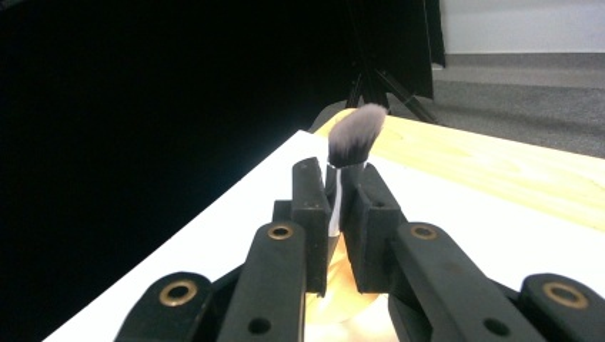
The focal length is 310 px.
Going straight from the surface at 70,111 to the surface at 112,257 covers 0.517m.
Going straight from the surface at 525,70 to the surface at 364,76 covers 0.766m.
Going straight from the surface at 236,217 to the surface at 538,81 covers 1.571m.
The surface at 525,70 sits 1.427m from the camera.
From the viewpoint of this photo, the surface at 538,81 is 1.375m away.
